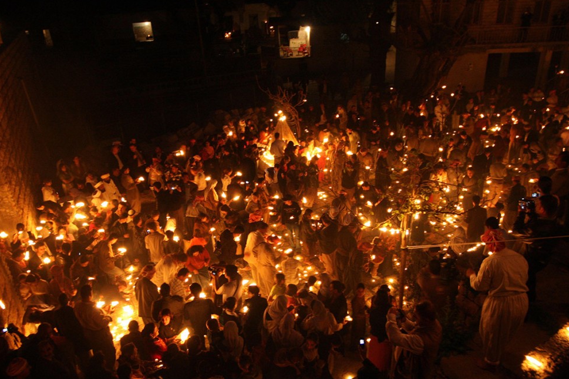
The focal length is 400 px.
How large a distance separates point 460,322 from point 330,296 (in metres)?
2.02

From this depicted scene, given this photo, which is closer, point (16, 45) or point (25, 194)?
point (25, 194)

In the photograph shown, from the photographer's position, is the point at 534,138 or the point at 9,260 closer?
the point at 9,260

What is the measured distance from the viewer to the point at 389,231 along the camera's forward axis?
337 inches

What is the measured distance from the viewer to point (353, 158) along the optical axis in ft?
36.4

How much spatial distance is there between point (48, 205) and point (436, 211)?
825 cm

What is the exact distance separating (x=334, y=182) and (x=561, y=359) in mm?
7283

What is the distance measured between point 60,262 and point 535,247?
8.72 m

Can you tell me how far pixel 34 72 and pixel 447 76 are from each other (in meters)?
21.9

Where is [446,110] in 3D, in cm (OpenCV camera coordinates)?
(622, -302, 1537)

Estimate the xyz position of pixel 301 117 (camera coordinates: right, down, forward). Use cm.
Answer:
(73, -305, 1713)

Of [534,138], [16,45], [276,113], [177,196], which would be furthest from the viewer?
[276,113]

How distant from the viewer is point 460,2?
919 inches

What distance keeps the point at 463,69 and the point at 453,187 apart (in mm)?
17127

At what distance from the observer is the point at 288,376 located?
5.10 metres

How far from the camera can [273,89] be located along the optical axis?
974 inches

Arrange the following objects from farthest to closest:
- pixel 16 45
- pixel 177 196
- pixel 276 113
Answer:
pixel 276 113 → pixel 16 45 → pixel 177 196

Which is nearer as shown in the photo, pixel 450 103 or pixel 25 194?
pixel 25 194

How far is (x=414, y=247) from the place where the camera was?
4887mm

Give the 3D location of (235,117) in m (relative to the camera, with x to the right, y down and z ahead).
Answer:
(-2.38, -3.49, 19.48)

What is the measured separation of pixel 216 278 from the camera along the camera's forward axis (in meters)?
6.96

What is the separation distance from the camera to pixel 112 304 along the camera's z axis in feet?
26.6

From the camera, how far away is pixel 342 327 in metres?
6.44
